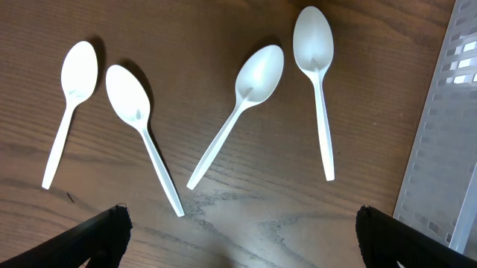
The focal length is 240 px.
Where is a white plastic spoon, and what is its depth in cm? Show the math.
Position in the image: (258, 77)
Opposite edges: (191, 189), (277, 46)
Size in the image = √((277 - 191)² + (189 - 46)²) = 167 px
Actual size ≈ 16.8 cm
Distance from the camera = focal length · actual size / size in the image = 240 · 16.8 / 167 = 24.1 cm
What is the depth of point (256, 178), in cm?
25.3
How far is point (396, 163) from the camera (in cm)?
24.4
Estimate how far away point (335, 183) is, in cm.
25.0
